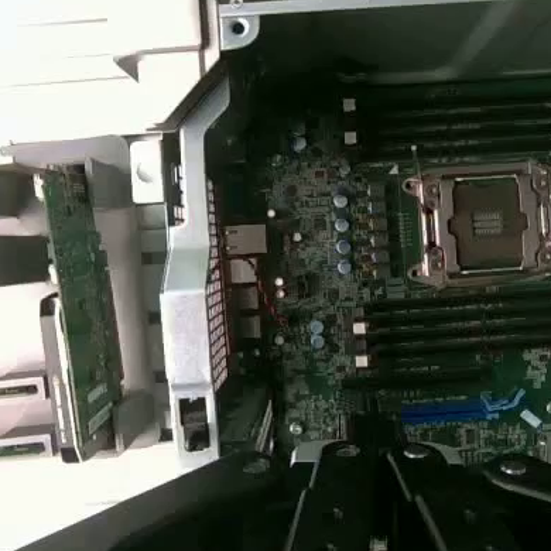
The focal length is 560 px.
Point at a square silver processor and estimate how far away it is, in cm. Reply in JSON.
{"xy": [489, 233], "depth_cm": 35.1}
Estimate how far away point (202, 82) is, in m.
0.209
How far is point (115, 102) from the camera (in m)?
0.372
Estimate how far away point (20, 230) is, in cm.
36.2
